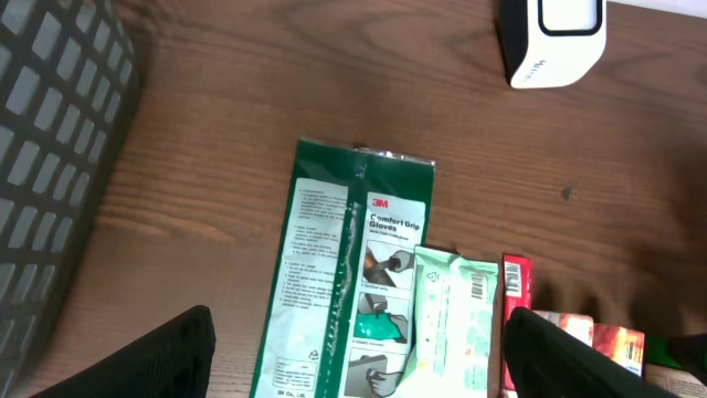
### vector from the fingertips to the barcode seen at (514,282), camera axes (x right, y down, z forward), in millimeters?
(155, 47, 253)

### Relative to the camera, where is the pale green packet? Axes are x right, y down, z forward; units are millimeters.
(91, 77, 328)

